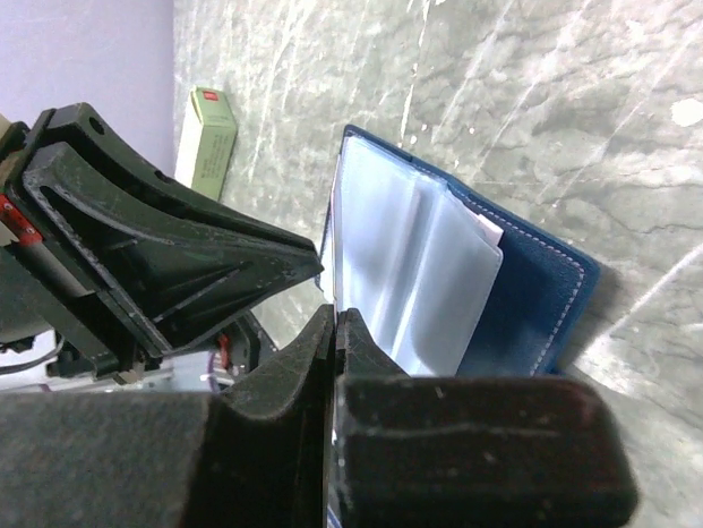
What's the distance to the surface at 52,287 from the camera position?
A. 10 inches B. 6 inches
B
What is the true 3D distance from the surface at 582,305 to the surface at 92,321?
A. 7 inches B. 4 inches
A
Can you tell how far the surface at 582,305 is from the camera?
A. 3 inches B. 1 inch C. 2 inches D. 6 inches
D
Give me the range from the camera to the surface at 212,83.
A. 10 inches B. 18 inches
B
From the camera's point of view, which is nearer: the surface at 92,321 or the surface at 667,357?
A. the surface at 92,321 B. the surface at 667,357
B
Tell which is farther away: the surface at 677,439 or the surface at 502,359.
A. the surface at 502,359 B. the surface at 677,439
A
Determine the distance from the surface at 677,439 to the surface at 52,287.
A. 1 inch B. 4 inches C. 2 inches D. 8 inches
D
